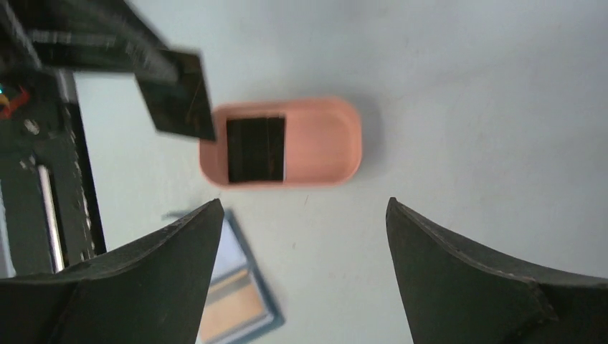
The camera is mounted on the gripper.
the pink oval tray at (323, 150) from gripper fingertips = 243 millimetres.
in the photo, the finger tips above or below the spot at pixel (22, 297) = Above.
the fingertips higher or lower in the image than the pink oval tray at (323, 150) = Lower.
